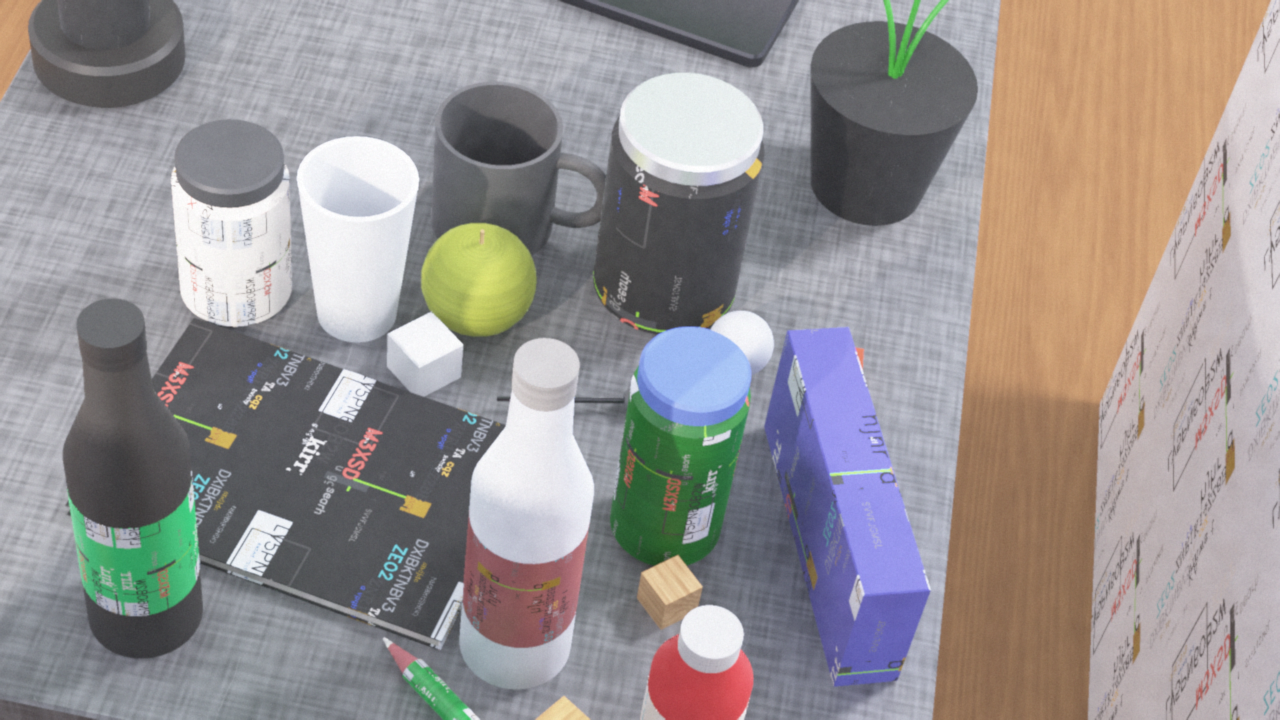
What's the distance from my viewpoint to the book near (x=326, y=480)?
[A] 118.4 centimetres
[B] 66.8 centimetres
A
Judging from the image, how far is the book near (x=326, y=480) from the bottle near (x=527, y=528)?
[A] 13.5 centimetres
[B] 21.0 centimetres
B
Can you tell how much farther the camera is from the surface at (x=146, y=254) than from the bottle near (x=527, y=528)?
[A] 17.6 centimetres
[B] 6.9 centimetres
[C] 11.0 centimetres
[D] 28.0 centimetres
D
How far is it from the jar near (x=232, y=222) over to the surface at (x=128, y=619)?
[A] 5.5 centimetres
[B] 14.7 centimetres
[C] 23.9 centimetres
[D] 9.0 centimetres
C
